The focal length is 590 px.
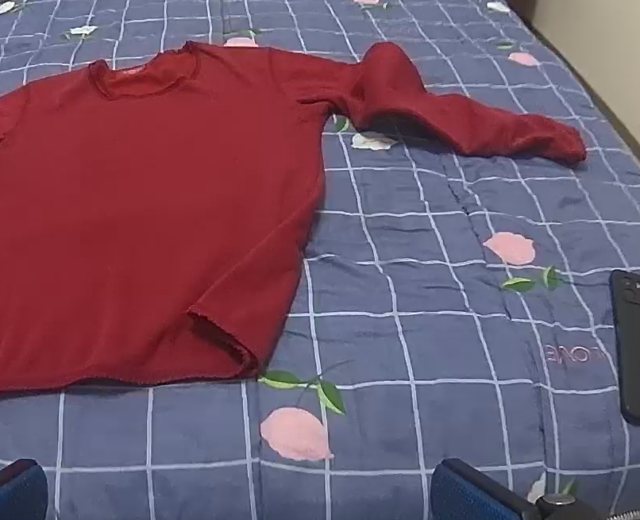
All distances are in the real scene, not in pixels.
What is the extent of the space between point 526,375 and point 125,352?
12.93 inches

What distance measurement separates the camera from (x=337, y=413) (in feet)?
1.43

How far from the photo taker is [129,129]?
0.67m

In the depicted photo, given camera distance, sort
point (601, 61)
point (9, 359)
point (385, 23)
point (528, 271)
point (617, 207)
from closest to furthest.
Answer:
point (9, 359), point (528, 271), point (617, 207), point (385, 23), point (601, 61)

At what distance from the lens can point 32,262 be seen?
1.687 ft

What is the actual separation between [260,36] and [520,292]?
21.87 inches

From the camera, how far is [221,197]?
1.919ft

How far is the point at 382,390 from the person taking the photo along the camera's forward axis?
448 mm

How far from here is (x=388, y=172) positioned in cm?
64.2

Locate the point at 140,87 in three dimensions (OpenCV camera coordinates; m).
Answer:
(-0.233, -0.234, 0.743)

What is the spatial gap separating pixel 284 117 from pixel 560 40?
6.052 ft

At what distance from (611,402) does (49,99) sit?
0.75 m

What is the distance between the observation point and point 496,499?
102 millimetres

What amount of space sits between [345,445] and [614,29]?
1.88m

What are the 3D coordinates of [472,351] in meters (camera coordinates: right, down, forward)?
(0.128, 0.073, 0.479)

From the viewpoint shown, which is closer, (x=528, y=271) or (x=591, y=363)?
(x=591, y=363)

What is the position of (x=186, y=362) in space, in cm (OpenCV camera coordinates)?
(-10.4, 8.0, 45.2)

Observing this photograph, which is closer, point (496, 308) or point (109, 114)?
point (496, 308)

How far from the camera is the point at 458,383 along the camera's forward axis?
0.45 m

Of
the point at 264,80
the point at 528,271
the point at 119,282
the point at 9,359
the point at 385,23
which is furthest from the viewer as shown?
the point at 385,23

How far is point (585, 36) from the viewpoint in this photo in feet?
6.25

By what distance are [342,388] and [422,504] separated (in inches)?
4.27

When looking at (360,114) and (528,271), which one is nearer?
(528,271)
